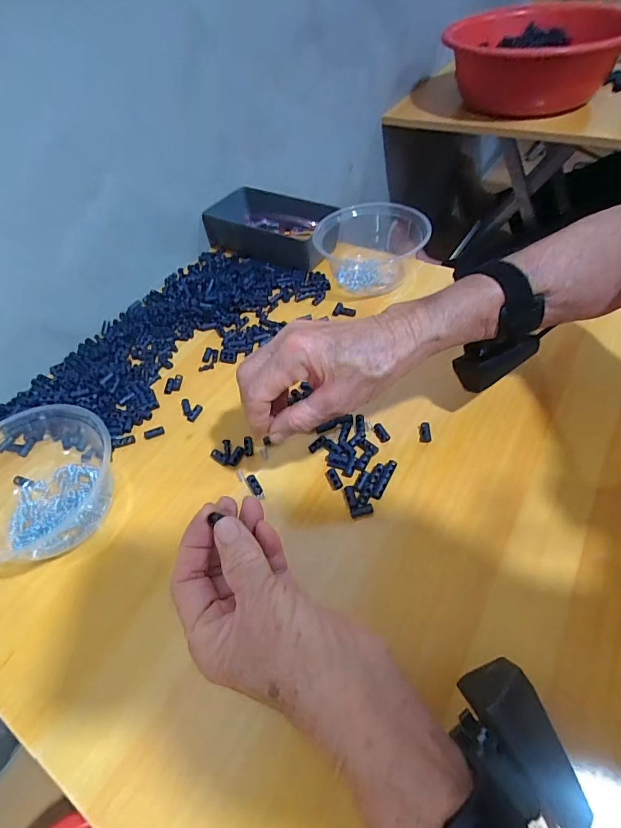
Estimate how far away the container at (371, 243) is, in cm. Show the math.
Opposite edges: (312, 236), (431, 236)
Real size ≈ 15.0 cm
Size in the image = 431 - 312 = 119 px
Focal length ≈ 420 px
Distance from the camera = focal length × real size / size in the image = 420 × 15.0 / 119 = 52.9 cm
